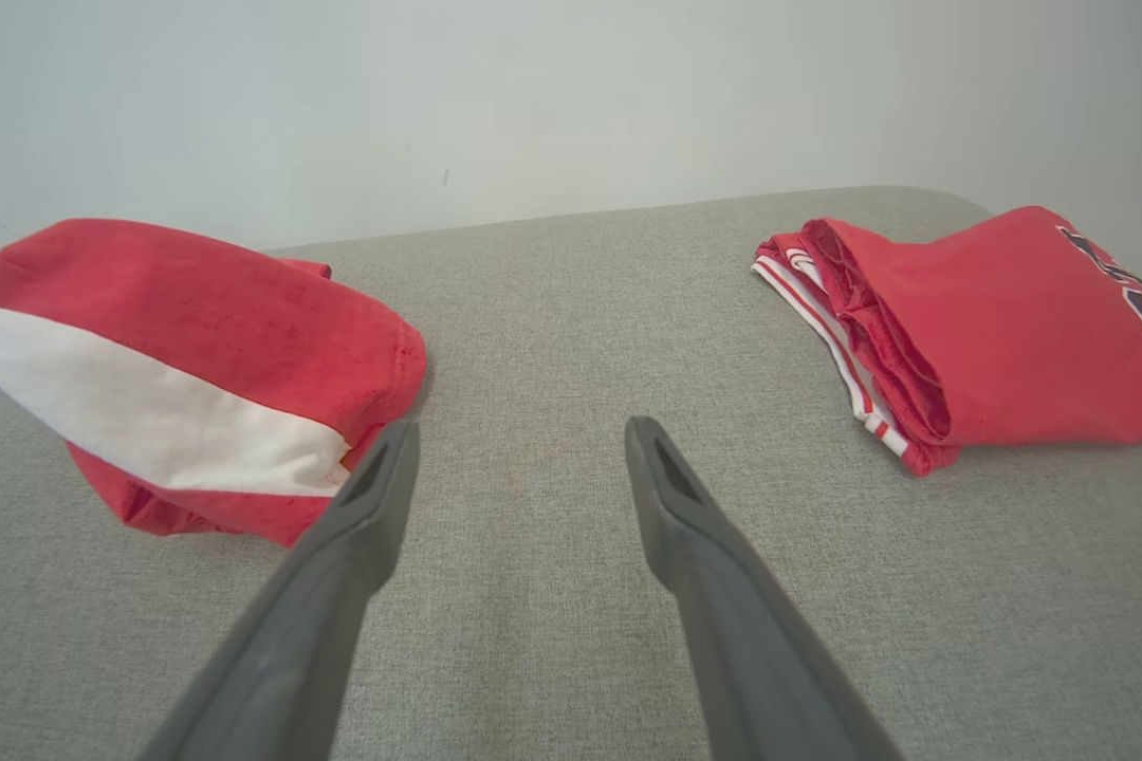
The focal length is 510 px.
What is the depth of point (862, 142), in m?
0.543
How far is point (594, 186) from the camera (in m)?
0.583
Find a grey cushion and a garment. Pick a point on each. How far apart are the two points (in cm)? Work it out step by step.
Grey cushion: pixel (1001, 582), depth: about 17.9 cm
Garment: pixel (217, 373), depth: about 18.4 cm
Difference in the image plane: about 29.2 cm
Depth difference = 18.4 - 17.9 = 0.5 cm
Straight-line distance = sqrt(difference in the image plane^2 + depth difference^2) = sqrt(29.2^2 + 0.5^2) = 29.2 cm
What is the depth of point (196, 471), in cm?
17.2
